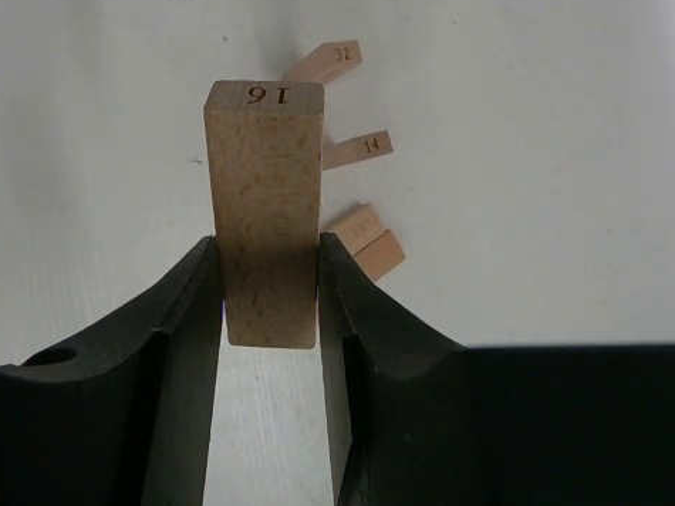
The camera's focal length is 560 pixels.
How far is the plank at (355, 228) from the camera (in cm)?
38.8
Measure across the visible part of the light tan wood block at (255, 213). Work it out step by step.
Actual size ≈ 2.4 cm
Endpoints: (215, 213), (319, 215)
Apparent size = √((319 - 215)² + (215 - 213)²) = 104 px
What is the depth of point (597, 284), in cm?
47.7
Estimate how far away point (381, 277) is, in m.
0.40
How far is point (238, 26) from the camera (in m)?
0.39
